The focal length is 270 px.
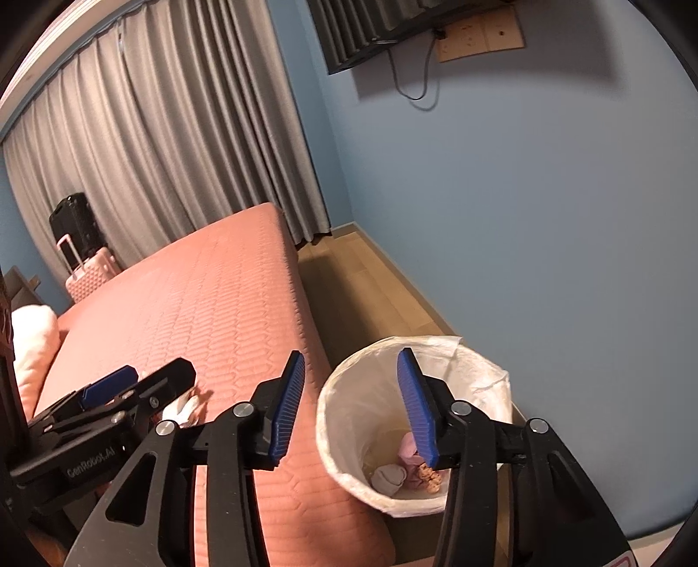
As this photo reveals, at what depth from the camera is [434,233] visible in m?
0.85

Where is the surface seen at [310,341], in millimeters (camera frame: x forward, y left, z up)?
(507, 78, -89)

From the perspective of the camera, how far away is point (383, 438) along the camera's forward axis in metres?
0.45

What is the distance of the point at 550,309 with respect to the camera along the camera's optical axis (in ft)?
1.50

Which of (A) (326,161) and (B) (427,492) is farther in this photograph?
(A) (326,161)

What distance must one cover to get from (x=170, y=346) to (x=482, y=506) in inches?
25.84

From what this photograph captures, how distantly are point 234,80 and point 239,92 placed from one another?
3.56 inches

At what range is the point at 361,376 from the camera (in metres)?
0.40

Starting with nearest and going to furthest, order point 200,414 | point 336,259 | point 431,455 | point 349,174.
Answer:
point 431,455, point 200,414, point 349,174, point 336,259

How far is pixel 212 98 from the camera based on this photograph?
1.12 meters

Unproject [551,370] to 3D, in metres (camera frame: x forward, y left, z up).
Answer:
(0.496, -0.473, -0.181)

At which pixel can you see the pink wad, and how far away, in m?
(408, 449), 0.404 m

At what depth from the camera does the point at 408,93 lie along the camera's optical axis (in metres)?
0.60

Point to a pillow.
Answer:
(31, 349)

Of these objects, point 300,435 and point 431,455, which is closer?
point 431,455

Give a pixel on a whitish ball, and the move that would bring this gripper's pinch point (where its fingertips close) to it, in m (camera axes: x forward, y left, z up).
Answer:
(388,477), offset (0.267, -0.064, -0.287)

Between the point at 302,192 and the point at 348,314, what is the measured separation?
0.92 m

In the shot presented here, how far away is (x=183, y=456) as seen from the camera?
0.06m

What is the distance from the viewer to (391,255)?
54.22 inches

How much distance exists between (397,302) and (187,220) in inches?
55.90
